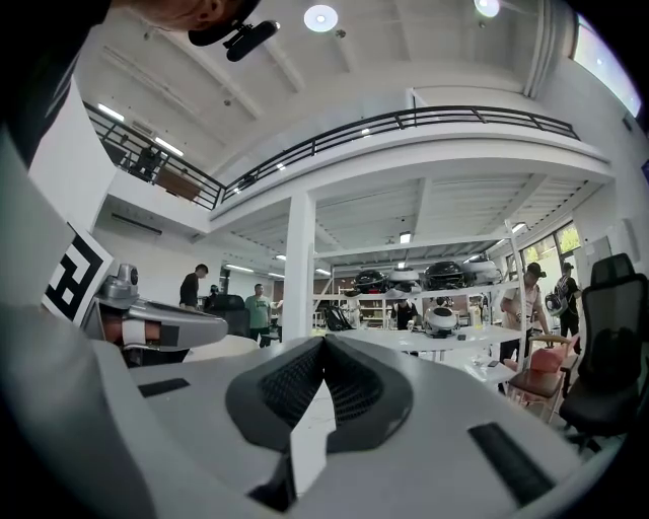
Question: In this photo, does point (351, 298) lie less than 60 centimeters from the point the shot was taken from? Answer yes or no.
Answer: no

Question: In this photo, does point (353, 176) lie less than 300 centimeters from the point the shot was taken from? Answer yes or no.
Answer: yes

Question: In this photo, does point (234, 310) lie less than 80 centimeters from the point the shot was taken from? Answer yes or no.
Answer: no

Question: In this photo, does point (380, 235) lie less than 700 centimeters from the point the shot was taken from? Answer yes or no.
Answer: yes

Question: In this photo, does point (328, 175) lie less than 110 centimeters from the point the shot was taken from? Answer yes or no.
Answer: no

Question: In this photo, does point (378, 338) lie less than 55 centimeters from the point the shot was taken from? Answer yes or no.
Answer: no

